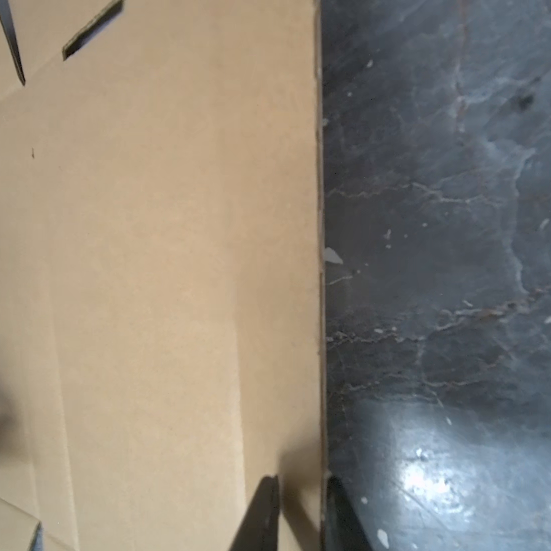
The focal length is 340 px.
Can you confirm the cardboard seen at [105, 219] lies to the right of the end effector?
no

would 5 cm of forward travel leave the gripper short of the cardboard
yes

